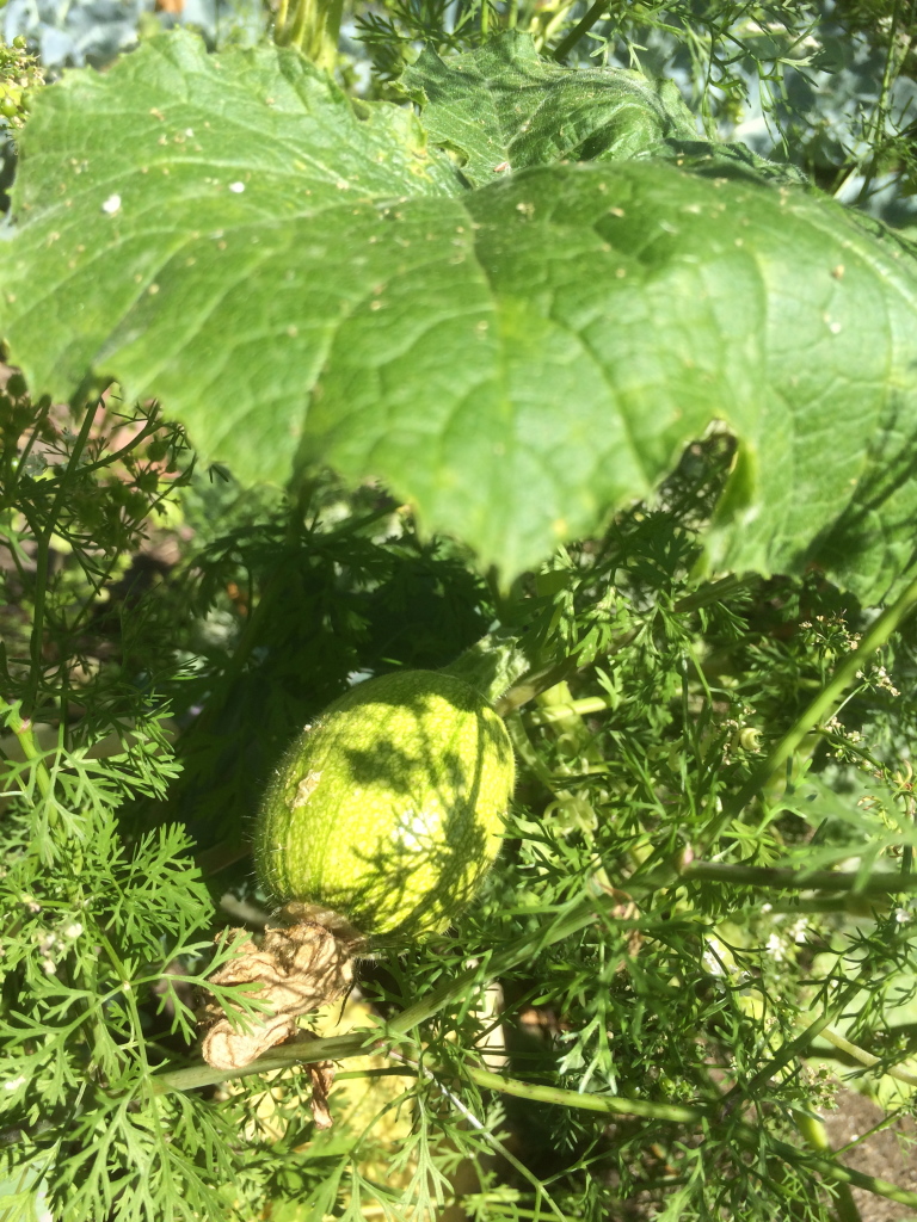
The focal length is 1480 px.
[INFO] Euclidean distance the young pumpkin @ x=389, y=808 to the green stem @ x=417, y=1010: 0.050 meters.
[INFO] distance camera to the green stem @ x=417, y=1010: 0.352 meters.
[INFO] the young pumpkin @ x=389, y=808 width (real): 0.059 meters.
